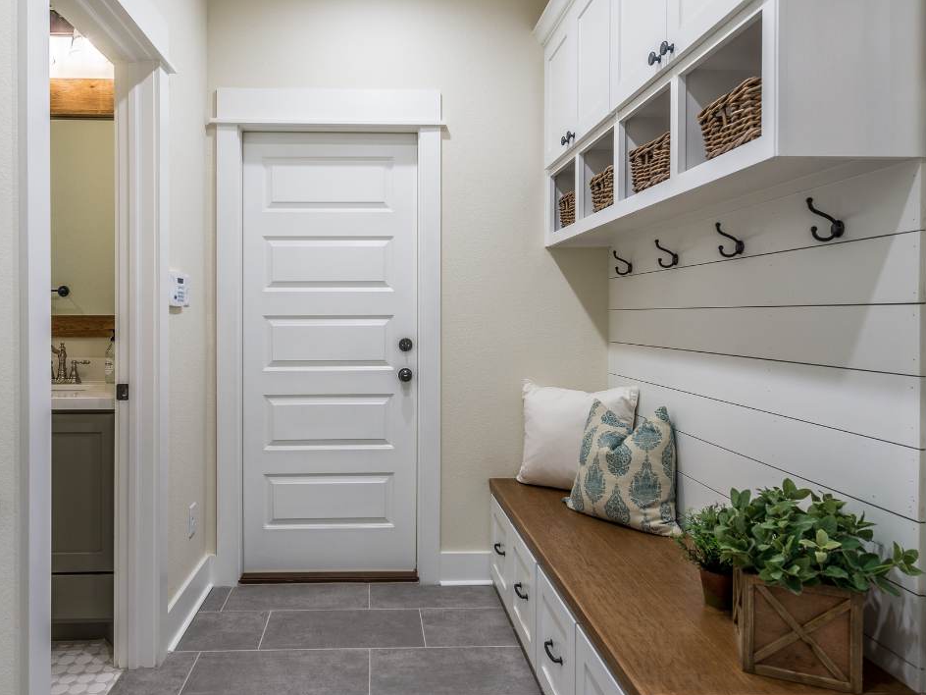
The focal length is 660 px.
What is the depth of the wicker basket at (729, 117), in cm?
136.7
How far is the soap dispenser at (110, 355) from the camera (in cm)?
274.0
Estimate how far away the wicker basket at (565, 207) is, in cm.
265.4
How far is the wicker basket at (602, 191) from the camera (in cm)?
220.7
